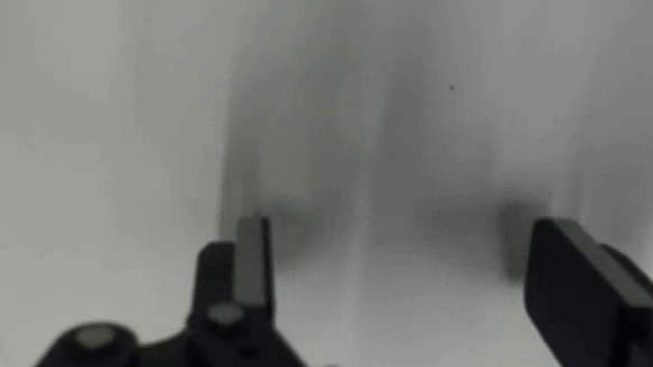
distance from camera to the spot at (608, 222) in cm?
17.7
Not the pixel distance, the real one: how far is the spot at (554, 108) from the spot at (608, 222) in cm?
2.7
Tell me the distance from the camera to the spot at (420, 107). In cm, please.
17.0
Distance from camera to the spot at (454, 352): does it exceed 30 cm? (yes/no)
no
